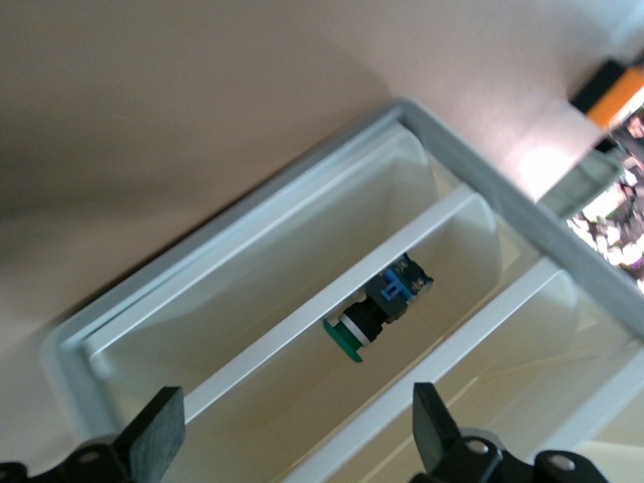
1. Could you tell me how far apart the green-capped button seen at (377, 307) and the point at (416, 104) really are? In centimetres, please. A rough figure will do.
About 15 cm.
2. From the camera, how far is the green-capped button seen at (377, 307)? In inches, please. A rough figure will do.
About 10 in.
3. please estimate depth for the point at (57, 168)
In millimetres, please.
About 161 mm.
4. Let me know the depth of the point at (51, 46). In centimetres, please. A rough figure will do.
About 13 cm.
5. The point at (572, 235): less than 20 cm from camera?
No.
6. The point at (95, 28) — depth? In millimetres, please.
About 130 mm.
